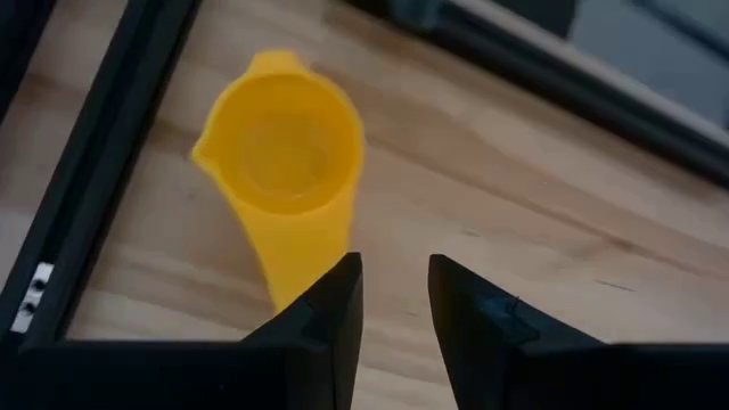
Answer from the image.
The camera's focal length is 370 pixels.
| camera-to-surface at <64, 300> distance | 6 inches |
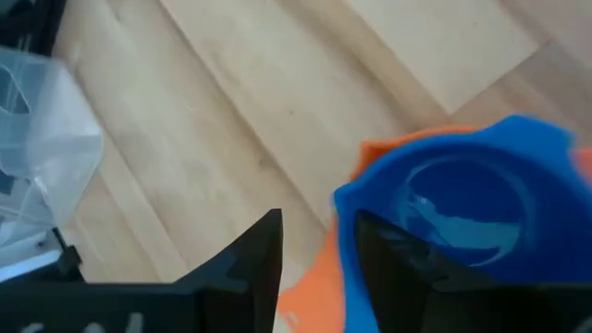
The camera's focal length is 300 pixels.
| camera-to-surface at <168, 187> distance | 10 inches |
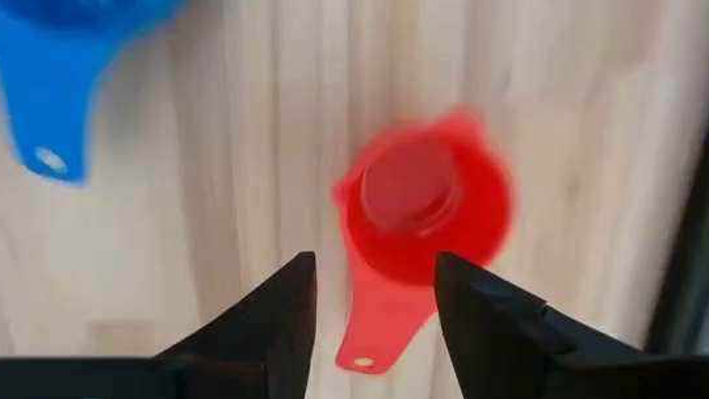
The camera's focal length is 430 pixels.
| camera-to-surface at <49, 232> distance | 9 inches |
